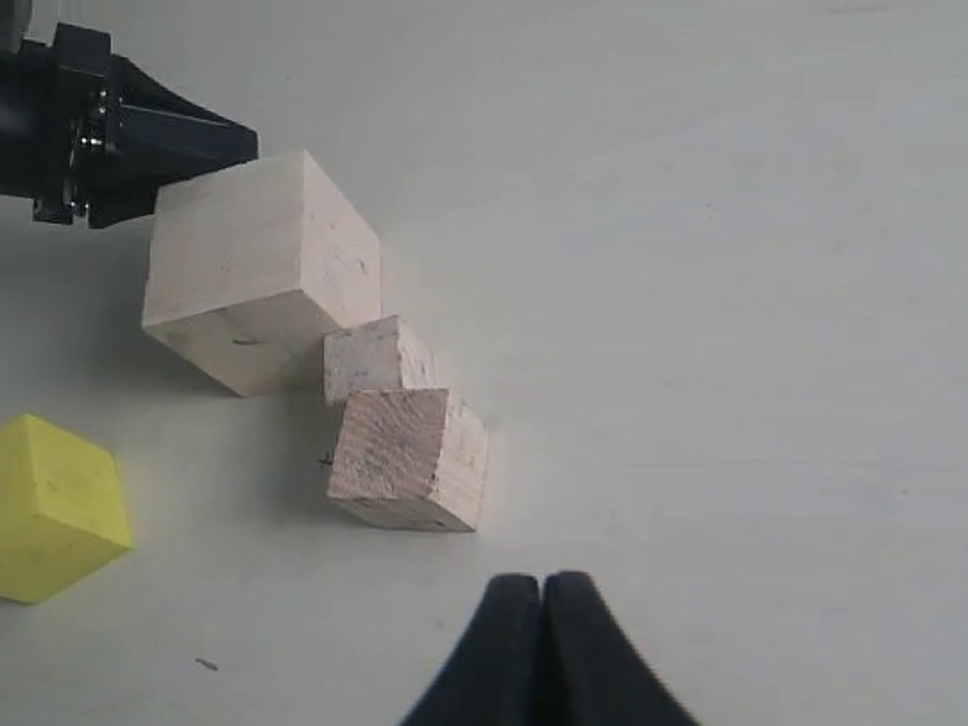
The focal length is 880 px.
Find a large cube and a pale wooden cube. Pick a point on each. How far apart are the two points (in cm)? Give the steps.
Large cube: pixel (42, 499), depth ~ 40.2 cm
Pale wooden cube: pixel (265, 258), depth ~ 38.7 cm
Gap in the image plane ~ 15.0 cm
Depth gap = 40.2 - 38.7 = 1.5 cm
Distance = sqrt(gap in the image plane**2 + depth gap**2) = sqrt(15.0**2 + 1.5**2) = 15.1 cm
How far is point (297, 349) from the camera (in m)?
0.42
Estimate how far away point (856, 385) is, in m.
0.37
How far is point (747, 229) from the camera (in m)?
0.41
